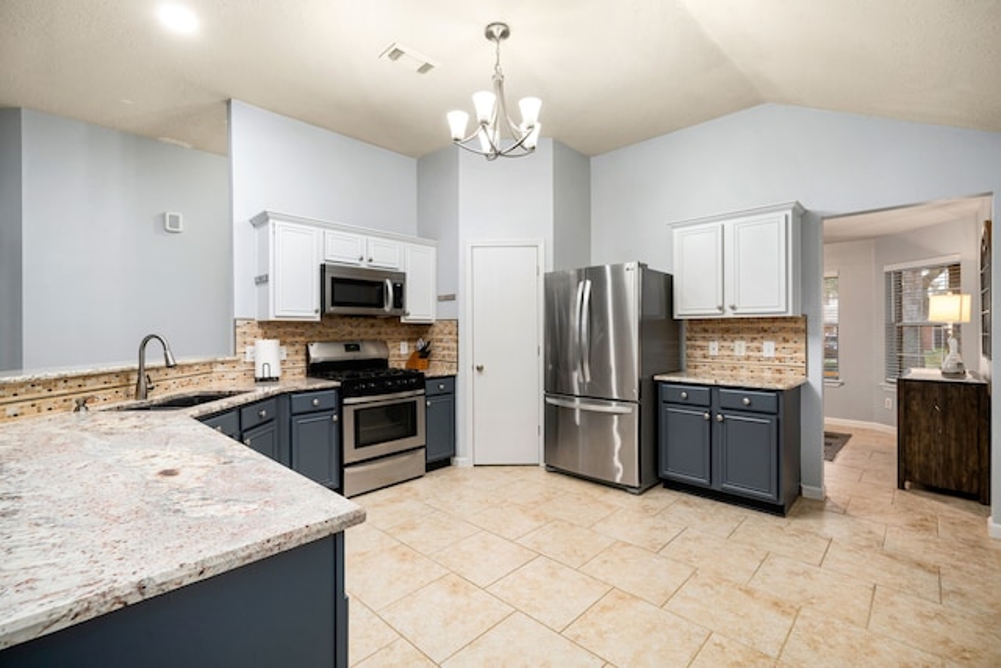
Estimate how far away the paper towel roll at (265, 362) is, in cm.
355.1
